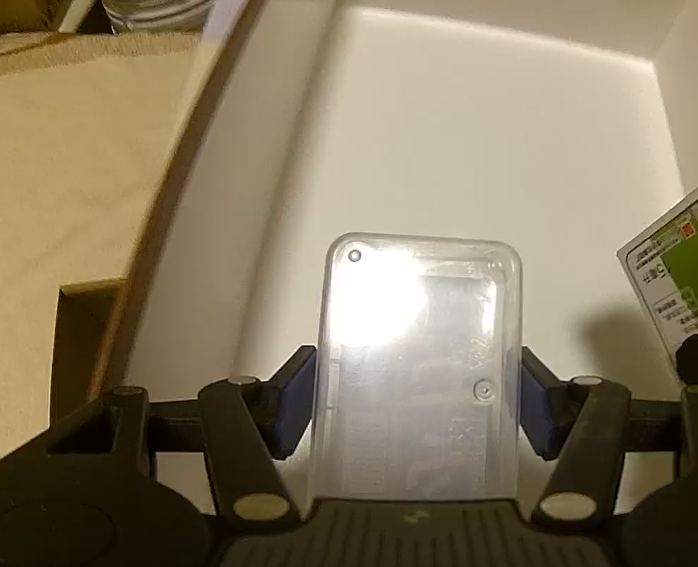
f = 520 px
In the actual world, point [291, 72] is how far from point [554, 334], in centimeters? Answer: 18.6
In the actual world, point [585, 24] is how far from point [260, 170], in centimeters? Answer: 24.6
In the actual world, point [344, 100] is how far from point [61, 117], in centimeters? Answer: 57.6
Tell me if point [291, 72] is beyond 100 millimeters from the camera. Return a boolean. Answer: true
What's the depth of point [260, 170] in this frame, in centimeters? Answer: 23.2
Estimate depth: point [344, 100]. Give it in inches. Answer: 11.7
